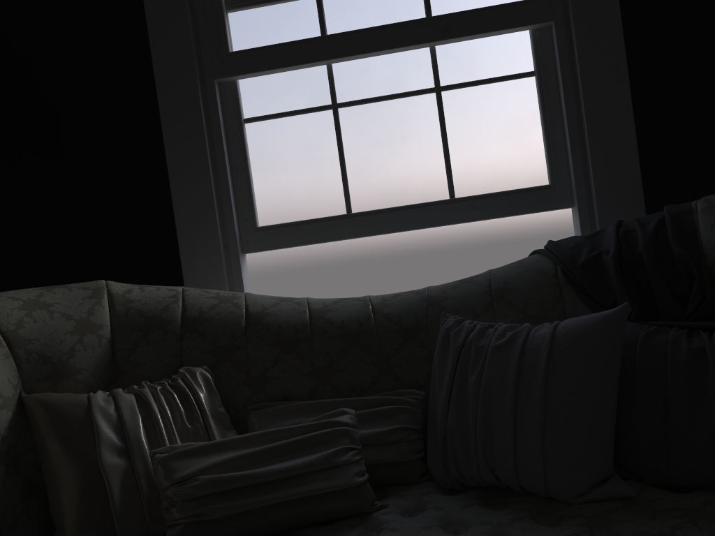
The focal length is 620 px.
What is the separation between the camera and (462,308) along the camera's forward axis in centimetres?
194

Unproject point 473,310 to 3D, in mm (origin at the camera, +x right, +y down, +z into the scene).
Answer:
(359, 95, 1923)

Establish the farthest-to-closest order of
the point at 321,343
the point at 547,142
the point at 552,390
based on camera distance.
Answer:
the point at 547,142
the point at 321,343
the point at 552,390

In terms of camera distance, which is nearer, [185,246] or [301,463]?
[301,463]

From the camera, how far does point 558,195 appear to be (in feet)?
8.08

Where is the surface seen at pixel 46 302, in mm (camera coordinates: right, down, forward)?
(-933, 67, 1858)

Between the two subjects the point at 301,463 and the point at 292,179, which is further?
the point at 292,179

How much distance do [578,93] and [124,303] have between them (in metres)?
1.84

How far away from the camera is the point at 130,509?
1.52 meters

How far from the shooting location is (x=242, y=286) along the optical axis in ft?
8.37

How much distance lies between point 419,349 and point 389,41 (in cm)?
128

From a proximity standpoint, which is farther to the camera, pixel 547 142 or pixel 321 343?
pixel 547 142

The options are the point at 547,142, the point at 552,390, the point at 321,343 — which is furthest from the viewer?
the point at 547,142

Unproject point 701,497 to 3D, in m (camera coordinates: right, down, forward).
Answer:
(0.76, 0.48, 1.36)

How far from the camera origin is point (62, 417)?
163cm

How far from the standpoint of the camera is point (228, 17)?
2.54 m

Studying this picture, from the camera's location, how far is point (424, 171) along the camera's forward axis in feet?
8.33

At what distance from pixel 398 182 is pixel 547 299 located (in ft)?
3.02

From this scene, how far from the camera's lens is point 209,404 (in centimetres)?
181

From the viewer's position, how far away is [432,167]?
8.32 feet

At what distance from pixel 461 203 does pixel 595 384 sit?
1175 mm

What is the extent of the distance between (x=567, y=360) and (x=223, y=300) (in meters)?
1.12

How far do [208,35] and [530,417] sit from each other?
1976 millimetres
